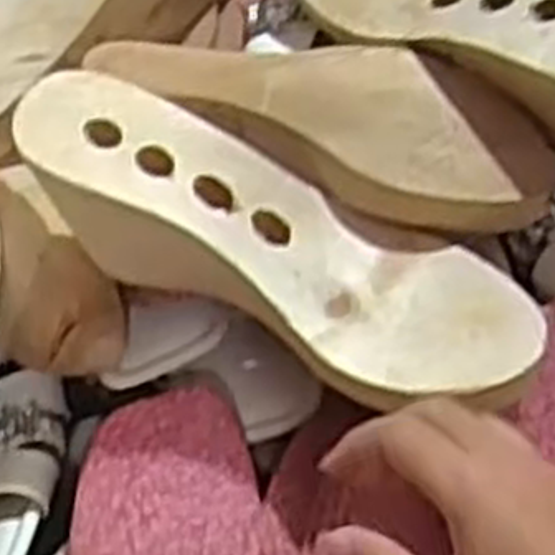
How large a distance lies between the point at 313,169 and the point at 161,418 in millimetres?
134

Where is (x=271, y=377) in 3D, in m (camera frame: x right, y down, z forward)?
(-0.003, 0.048, 0.627)

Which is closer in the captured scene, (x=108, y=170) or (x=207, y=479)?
(x=108, y=170)

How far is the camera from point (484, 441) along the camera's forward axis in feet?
1.424

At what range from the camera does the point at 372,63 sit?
1.909 ft

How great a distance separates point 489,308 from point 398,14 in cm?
16.0

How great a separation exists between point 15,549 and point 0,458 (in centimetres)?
4.7

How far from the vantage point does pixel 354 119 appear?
567 mm

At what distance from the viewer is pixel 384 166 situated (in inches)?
21.88

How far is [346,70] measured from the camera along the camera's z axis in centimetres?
58.0

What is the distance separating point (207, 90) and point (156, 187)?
6.0 centimetres

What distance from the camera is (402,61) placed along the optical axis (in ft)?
1.912

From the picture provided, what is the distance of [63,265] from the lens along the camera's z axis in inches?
23.46

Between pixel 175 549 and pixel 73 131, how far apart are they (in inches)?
7.48

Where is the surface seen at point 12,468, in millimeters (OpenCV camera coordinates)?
(-125, 90, 616)

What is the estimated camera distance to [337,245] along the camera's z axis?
56.2 centimetres

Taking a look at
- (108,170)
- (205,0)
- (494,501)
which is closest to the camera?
(494,501)

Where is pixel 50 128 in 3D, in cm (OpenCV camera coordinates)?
(-9.4, -6.2, 53.4)

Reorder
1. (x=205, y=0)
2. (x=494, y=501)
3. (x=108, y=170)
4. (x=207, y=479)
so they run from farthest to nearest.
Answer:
(x=205, y=0), (x=207, y=479), (x=108, y=170), (x=494, y=501)

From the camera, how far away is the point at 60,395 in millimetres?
658

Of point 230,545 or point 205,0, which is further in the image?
point 205,0

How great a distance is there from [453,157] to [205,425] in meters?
0.164

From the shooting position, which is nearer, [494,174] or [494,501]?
[494,501]
